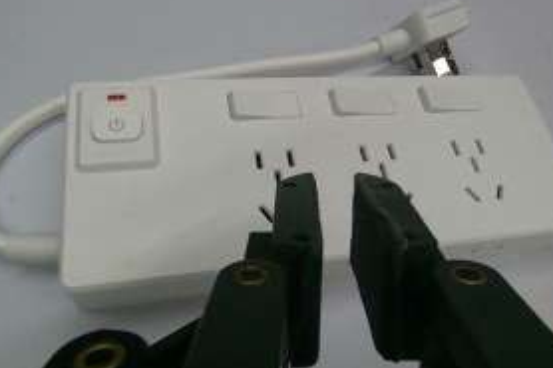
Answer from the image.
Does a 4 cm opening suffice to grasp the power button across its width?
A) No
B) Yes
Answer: B
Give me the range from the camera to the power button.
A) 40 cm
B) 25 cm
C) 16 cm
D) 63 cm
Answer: C
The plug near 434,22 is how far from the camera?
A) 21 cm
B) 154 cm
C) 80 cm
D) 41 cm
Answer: A
